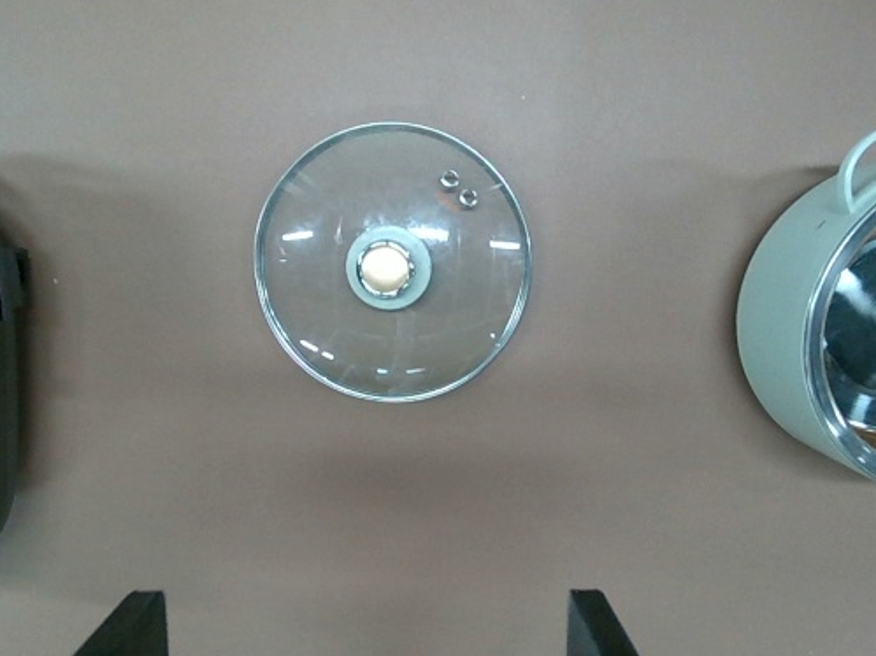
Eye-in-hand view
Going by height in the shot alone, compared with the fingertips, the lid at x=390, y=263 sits higher.
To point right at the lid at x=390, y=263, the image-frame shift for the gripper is up.
